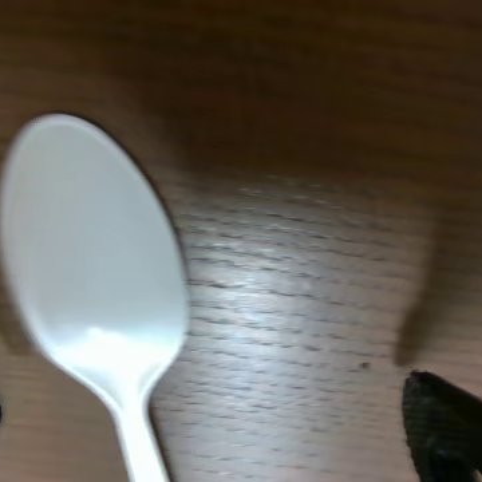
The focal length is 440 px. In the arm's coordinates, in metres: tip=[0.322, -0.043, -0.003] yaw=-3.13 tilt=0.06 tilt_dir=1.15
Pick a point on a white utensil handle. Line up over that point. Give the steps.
White utensil handle: at (127, 419)
Where the gripper would land: (191, 360)
Offset right in the image ≈ -0.017 m
Offset up in the image ≈ -0.021 m
Image right, in the arm's axes = (cos(yaw), sin(yaw)) = (cos(-3.13), sin(-3.13)) = (-1.000, -0.012)
Image up, in the arm's axes = (-sin(yaw), cos(yaw)) = (0.012, -1.000)
Move = offset right · image right + offset up · image up = -0.017 · (-1.000, -0.012) + (-0.021) · (0.012, -1.000) = (0.017, 0.021) m
Goal = tip + move = (0.322, -0.043) + (0.017, 0.021) = (0.339, -0.022) m
Length of the move = √(0.017² + 0.021²) = 0.027 m
Lined up already (within 0.02 m)? 0.027 ≥ 0.02, so no
